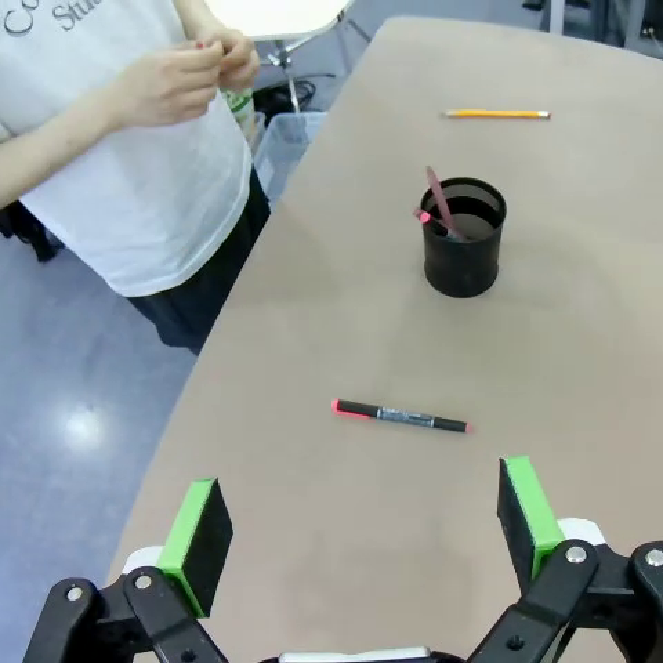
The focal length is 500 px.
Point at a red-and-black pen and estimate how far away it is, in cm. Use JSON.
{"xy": [346, 408], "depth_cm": 49.1}
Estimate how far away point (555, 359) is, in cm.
48.3
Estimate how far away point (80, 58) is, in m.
0.445
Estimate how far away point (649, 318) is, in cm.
48.2
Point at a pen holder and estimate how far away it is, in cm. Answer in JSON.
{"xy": [459, 265], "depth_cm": 48.3}
